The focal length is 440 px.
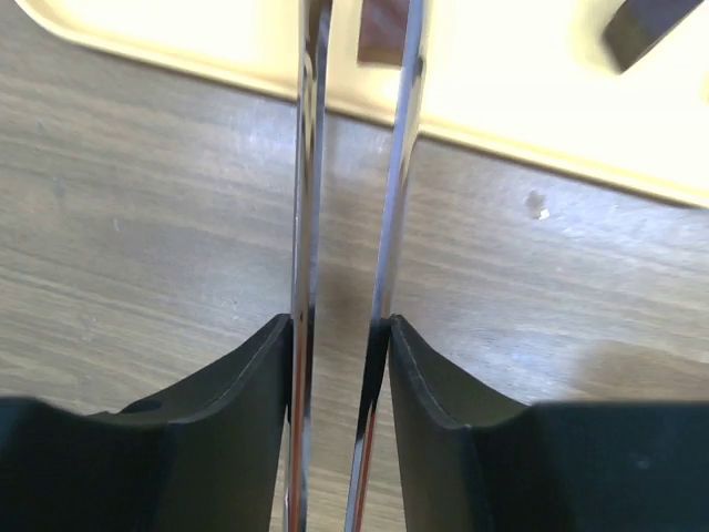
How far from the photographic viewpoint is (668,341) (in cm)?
17.9

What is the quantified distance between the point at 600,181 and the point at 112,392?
22.5cm

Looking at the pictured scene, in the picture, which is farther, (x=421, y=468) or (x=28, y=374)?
(x=28, y=374)

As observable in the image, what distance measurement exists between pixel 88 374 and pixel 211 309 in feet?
0.22

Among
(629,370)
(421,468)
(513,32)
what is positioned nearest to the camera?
(421,468)

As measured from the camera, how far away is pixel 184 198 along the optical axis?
175 millimetres

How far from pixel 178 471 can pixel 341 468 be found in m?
0.15

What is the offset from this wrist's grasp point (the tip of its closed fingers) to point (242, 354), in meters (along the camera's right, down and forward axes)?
(-0.022, 0.001, -0.044)

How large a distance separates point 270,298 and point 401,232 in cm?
6.1

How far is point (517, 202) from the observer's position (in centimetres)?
17.0

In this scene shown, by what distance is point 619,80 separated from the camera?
15.8 centimetres

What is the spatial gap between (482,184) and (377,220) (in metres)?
0.04

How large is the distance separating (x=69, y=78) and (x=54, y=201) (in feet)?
0.16

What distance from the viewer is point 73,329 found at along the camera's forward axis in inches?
7.41

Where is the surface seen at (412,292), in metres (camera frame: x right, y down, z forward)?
(0.023, 0.009, 0.179)

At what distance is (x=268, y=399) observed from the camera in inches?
4.18

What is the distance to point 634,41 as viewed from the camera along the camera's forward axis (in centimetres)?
13.9

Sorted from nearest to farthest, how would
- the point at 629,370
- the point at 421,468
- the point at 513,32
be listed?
the point at 421,468 → the point at 513,32 → the point at 629,370

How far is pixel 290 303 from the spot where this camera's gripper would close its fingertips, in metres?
0.04

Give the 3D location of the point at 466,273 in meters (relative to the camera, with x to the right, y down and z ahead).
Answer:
(0.045, 0.001, 0.176)

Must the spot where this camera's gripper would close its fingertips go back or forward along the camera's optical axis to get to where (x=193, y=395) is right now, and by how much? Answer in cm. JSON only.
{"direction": "back", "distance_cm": 6.8}

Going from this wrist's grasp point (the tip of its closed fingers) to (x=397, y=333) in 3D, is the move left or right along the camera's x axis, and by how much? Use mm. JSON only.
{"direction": "right", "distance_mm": 18}

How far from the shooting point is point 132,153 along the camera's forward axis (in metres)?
0.17

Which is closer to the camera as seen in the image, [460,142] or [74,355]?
[460,142]

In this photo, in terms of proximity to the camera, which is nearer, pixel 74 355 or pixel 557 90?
pixel 557 90

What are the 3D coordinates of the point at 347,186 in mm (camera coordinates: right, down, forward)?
(-4, -33, 172)

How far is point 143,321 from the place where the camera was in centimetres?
18.6
